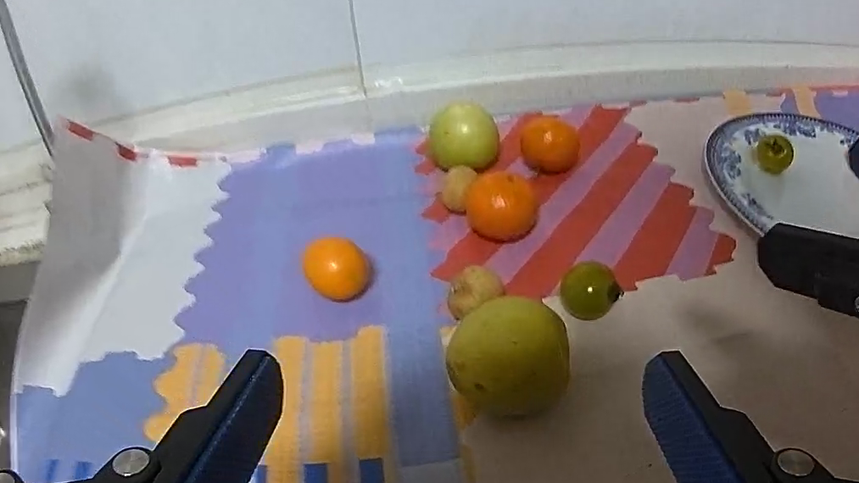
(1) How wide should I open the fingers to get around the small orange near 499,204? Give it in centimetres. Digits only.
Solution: 4.0
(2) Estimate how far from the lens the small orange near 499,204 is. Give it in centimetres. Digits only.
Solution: 28.3
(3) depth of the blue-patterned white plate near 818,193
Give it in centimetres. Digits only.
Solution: 31.3
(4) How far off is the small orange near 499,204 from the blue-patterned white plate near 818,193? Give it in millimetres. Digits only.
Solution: 240
